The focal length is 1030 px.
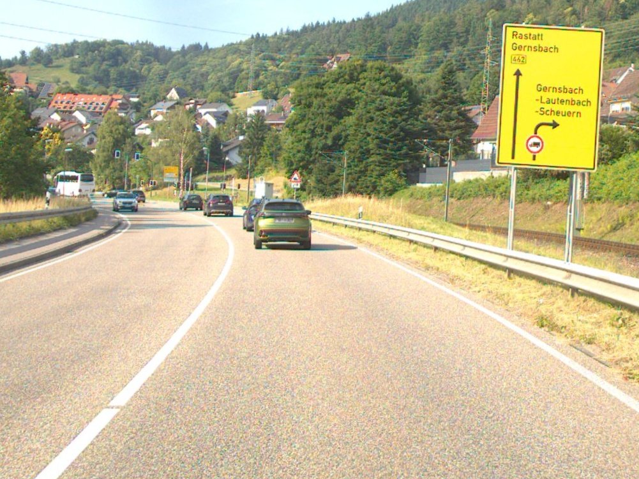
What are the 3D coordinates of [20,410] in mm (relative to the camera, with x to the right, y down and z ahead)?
(-2207, 1204, 7793)

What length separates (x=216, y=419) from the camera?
7.39 meters

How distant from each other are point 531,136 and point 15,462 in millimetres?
15677

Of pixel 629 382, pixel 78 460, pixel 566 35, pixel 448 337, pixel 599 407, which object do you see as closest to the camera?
pixel 78 460

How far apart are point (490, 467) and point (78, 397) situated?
11.7ft

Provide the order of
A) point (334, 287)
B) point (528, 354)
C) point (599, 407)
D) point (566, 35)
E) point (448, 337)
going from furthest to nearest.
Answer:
1. point (566, 35)
2. point (334, 287)
3. point (448, 337)
4. point (528, 354)
5. point (599, 407)

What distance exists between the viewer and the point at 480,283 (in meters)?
18.0

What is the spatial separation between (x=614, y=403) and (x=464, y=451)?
2051mm

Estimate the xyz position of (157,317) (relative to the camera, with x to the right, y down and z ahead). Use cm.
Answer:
(-213, 97, 1373)

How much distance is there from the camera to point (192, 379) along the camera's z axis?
29.7ft

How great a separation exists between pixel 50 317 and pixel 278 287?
5.21 meters

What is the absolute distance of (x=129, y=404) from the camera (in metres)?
7.96

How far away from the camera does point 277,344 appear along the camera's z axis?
11.2 metres

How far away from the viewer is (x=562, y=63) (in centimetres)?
2024

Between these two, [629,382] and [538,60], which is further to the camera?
[538,60]

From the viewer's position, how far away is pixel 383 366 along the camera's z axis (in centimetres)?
964

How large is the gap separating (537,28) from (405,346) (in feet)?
36.3

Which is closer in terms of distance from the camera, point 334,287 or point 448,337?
point 448,337

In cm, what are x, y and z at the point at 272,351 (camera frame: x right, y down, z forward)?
(-47, 109, 1056)

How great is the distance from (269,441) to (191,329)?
5.84 m

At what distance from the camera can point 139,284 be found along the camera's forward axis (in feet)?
60.9

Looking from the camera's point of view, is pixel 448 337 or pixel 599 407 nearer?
pixel 599 407

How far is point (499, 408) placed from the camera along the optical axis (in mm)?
7759
